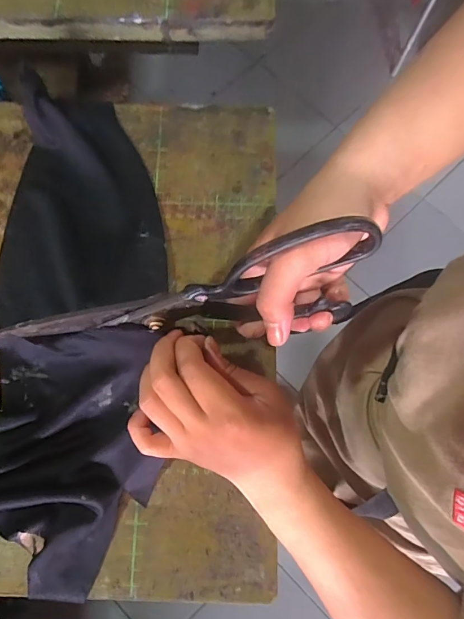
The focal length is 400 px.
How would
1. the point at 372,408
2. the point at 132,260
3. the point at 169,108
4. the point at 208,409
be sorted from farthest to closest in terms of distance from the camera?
the point at 169,108, the point at 372,408, the point at 132,260, the point at 208,409

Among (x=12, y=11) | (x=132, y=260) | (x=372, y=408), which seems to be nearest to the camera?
(x=132, y=260)

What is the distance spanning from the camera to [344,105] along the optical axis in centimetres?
166.3

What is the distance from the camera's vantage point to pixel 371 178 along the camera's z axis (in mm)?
227

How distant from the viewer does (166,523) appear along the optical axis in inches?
9.82

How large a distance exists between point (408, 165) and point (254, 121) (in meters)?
0.188

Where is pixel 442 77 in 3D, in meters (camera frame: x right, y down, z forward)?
(0.103, -0.109, 0.234)

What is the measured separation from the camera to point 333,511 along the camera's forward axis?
0.775 ft

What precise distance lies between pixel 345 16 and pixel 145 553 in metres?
2.091

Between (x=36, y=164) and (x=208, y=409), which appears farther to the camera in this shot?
(x=36, y=164)

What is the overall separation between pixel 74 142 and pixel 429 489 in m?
0.369

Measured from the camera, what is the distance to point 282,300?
0.715 feet

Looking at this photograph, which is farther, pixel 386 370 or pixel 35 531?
pixel 386 370

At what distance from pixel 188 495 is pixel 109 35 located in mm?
429

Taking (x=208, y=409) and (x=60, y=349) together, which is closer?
(x=208, y=409)

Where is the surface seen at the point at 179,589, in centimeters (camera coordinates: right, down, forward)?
(-3.6, 19.0, 23.4)

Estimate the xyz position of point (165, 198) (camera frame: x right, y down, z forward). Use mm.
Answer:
(-58, -86, 353)

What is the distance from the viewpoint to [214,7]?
430 millimetres

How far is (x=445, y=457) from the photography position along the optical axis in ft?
0.749

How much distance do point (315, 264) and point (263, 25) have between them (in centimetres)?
31.2

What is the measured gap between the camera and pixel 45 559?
22.6 cm

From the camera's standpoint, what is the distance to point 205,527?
25.2 cm

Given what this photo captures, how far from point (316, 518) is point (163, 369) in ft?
0.429
